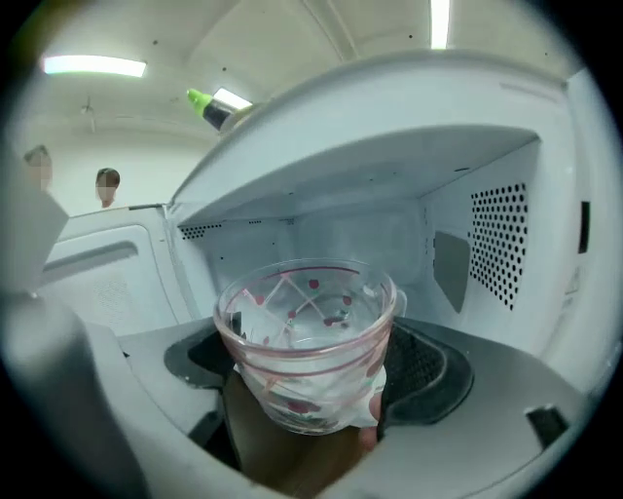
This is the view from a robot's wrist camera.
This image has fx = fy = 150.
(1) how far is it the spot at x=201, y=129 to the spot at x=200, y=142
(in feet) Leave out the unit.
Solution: 1.7
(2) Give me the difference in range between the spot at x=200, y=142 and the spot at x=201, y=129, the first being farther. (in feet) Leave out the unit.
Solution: 1.3
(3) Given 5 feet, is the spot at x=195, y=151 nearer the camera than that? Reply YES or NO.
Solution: NO
